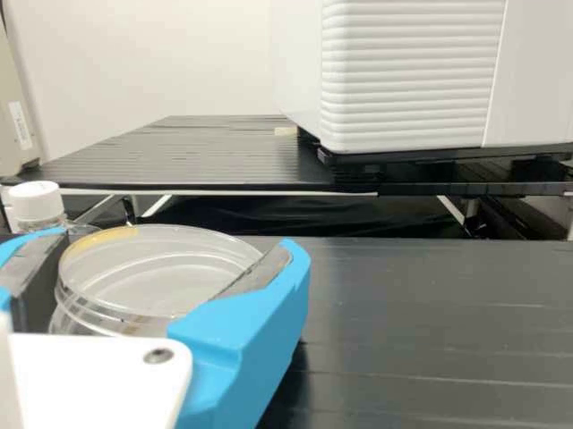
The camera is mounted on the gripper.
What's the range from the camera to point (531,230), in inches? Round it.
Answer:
19 in
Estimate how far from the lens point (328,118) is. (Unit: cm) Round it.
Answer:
32 cm
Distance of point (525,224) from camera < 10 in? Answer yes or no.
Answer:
no
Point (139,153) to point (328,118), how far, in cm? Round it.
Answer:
32 cm
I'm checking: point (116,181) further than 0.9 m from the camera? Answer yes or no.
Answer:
no
